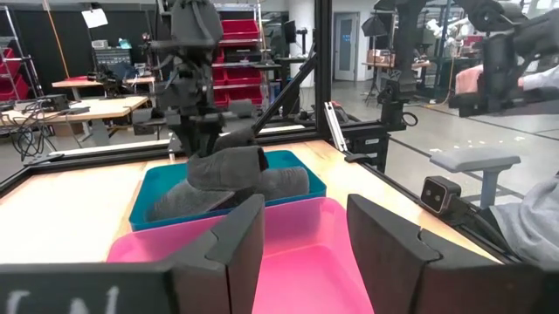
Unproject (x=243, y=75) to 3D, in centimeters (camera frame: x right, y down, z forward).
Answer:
(-64.7, -141.9, 474.2)

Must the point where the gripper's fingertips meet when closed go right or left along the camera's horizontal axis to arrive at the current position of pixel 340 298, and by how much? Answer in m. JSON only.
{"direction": "right", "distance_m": 0.054}

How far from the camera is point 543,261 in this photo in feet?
1.16

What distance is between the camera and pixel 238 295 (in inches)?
2.70

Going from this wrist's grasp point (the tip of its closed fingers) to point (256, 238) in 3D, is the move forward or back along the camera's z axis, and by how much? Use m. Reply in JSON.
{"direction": "back", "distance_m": 0.023}

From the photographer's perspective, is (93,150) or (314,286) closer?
(314,286)

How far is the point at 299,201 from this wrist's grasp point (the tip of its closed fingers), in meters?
0.25

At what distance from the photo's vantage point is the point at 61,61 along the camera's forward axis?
363.7 cm

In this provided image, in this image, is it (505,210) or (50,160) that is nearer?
(505,210)

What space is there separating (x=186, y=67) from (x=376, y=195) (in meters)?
0.38

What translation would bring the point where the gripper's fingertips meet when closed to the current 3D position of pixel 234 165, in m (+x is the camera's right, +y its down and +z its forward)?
(-0.071, -0.012, 0.257)

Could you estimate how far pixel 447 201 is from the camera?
40.9 cm

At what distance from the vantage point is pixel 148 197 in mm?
438

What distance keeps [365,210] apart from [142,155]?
733 mm

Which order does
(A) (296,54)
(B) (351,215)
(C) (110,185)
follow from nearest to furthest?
(B) (351,215) → (C) (110,185) → (A) (296,54)

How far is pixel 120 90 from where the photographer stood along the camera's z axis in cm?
346.4

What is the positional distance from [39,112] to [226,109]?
2.01 m

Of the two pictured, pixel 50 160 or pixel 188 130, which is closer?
pixel 188 130

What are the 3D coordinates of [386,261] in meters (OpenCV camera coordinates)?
(0.028, 0.027, 0.075)

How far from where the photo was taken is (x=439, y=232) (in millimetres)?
401

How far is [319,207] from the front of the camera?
370mm

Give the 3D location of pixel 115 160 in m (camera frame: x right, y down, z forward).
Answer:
(-0.418, 0.000, 0.707)

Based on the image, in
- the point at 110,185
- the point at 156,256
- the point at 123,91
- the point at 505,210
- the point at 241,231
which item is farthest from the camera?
the point at 123,91

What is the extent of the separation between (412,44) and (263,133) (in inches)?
18.68

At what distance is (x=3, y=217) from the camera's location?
0.48 meters

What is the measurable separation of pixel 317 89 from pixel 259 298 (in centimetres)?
60.3

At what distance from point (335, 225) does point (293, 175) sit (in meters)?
0.09
